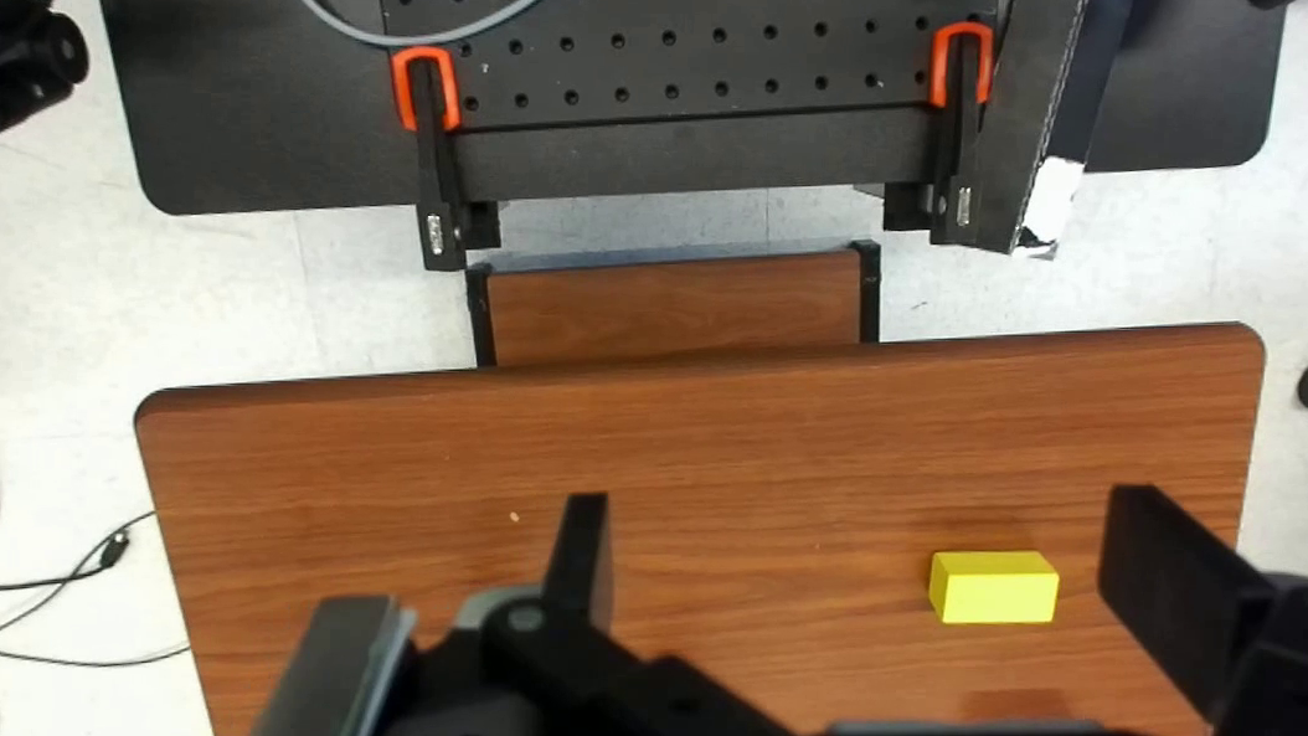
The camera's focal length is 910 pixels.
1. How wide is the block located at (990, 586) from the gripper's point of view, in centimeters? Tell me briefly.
3.8 cm, roughly.
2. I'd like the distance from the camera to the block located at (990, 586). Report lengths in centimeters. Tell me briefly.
49.2 cm or so.
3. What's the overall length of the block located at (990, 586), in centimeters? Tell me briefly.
I'd put the block located at (990, 586) at 6.7 cm.
